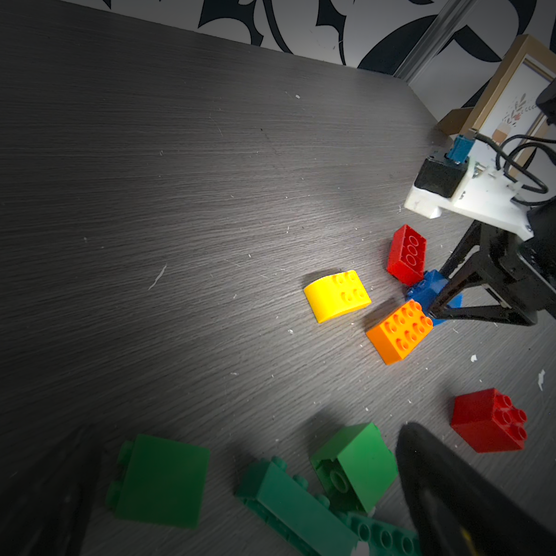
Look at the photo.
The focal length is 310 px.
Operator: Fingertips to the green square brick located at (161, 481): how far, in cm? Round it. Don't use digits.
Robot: eight centimetres
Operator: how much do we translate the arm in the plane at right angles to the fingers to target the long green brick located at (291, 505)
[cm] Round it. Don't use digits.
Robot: three centimetres to the right, then nine centimetres down
